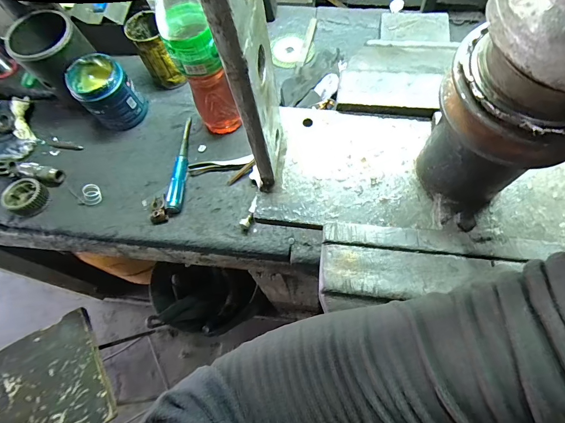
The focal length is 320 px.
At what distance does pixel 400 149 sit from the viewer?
25.9 cm

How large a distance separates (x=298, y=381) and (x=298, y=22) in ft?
2.48

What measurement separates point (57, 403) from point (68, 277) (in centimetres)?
45.9

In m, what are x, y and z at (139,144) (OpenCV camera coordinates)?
(-0.269, -0.129, 0.638)

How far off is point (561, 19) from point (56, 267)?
1.27 meters

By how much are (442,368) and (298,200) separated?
0.15 metres

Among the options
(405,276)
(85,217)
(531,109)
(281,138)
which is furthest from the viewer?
(85,217)

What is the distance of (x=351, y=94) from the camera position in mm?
274

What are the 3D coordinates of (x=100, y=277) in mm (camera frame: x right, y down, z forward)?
(-663, 241, 1239)

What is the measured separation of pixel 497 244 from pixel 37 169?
0.70 metres

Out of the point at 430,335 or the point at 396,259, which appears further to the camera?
the point at 396,259

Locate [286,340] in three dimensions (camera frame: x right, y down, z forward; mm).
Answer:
(3, 74, 185)

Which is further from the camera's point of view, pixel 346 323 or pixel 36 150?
pixel 36 150

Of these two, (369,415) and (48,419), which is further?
(48,419)

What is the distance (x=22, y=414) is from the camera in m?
0.77

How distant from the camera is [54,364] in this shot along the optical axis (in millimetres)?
812

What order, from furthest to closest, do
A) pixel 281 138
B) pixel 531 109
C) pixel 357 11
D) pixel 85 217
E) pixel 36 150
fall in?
pixel 357 11 > pixel 36 150 > pixel 85 217 > pixel 281 138 > pixel 531 109

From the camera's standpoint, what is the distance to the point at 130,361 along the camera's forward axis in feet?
4.49

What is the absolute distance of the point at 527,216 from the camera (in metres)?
0.23

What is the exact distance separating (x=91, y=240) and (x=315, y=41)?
589 millimetres

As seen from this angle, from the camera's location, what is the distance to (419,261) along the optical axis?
21.2 cm

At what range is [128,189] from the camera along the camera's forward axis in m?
0.59

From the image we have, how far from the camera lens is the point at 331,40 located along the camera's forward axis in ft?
2.27
